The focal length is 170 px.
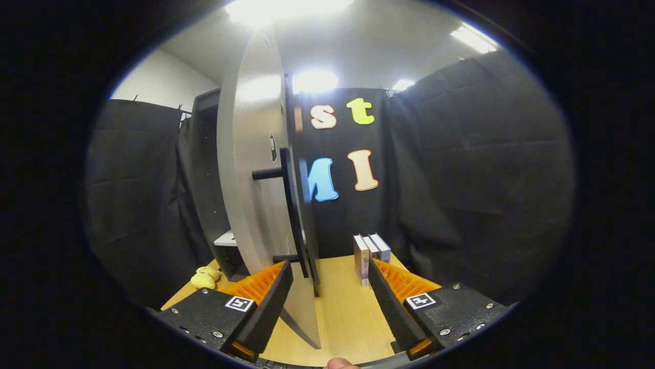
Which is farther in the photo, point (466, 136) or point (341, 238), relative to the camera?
point (341, 238)

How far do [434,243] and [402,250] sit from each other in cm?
28.0

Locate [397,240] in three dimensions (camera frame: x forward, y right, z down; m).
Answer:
(1.094, 0.470, 0.401)

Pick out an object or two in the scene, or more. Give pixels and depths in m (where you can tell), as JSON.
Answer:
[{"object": "white shelf", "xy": [228, 239], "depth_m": 0.516}, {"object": "grey cabinet door", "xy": [250, 169]}, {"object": "wooden table", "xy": [343, 312], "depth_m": 0.452}, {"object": "yellow soft toy", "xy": [204, 278], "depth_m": 0.507}, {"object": "dark cabinet", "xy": [208, 169], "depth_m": 0.514}]

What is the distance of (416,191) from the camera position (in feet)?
3.306

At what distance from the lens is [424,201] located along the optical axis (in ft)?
3.153

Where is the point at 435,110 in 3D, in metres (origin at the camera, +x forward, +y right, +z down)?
(0.775, 0.634, -0.570)

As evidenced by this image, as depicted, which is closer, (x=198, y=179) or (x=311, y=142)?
(x=198, y=179)

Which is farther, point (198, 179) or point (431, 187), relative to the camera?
point (431, 187)

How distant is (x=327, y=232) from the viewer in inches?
41.69

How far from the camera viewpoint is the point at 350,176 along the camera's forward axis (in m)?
1.068

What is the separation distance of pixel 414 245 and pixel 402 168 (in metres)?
0.623

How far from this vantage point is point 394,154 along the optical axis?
1077 mm

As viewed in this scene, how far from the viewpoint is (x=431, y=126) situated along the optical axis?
2.741 feet

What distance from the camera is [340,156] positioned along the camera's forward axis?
3.486 feet

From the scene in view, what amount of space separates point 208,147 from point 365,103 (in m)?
1.090

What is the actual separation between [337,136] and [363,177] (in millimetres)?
356

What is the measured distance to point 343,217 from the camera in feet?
3.497
